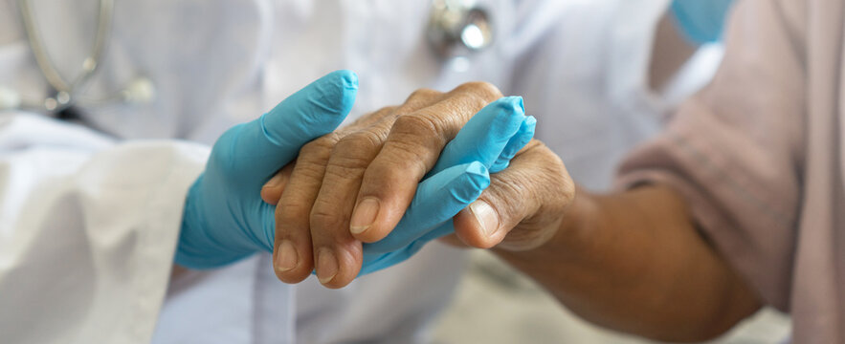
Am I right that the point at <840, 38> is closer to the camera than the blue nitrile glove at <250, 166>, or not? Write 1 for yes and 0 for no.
0
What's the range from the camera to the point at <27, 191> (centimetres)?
56.5 centimetres
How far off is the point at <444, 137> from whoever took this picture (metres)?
0.466 metres
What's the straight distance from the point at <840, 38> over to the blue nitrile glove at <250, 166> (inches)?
18.7 inches
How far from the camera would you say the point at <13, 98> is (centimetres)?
61.4 centimetres
